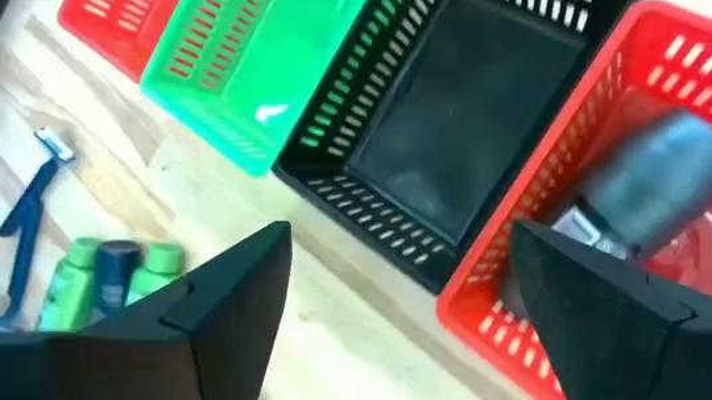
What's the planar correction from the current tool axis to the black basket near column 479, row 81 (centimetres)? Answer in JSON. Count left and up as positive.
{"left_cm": -5.1, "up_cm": 1.8}

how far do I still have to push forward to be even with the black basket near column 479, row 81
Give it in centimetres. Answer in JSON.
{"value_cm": 14.9}

